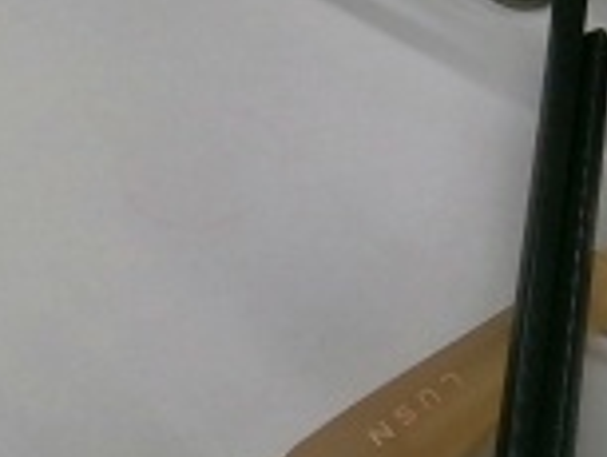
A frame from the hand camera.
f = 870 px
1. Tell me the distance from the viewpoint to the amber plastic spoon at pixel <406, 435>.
about 13.8 cm
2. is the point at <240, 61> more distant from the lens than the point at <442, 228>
yes
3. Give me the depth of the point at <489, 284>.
about 17.4 cm
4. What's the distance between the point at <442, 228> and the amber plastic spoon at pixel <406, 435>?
about 5.9 cm
